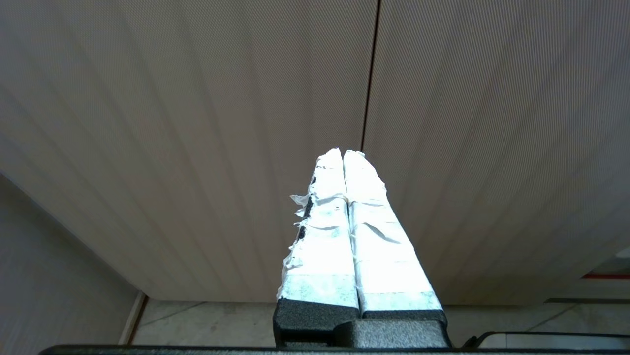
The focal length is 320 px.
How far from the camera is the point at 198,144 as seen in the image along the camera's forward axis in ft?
1.067

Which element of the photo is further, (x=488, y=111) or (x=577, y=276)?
(x=577, y=276)

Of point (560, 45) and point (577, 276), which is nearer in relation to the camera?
point (560, 45)

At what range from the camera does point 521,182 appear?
355mm

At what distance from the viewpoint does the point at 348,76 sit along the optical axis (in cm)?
25.8

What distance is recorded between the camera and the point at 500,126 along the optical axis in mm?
295

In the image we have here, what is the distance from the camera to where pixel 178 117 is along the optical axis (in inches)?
11.77

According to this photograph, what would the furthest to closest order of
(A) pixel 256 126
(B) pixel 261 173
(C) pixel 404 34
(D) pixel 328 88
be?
(B) pixel 261 173, (A) pixel 256 126, (D) pixel 328 88, (C) pixel 404 34

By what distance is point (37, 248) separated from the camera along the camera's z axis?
1.582 ft

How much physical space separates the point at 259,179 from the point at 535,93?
0.910 feet

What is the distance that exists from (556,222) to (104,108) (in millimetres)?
542

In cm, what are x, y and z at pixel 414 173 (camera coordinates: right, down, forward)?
(10.8, -1.1, 34.8)

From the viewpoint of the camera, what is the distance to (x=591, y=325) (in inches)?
27.04

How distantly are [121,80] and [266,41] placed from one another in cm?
13.4

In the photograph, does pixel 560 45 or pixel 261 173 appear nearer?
pixel 560 45

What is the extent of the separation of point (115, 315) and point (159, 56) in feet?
2.053

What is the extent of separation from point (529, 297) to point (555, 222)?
283 millimetres

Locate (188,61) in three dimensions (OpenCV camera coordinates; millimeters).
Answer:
(-102, -97, 254)

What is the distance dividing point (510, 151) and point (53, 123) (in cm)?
45.6

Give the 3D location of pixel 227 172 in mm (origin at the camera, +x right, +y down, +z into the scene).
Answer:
(-99, -12, 358)

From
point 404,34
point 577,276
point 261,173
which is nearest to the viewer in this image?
point 404,34

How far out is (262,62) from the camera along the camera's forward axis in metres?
0.252

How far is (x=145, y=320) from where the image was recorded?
2.388ft
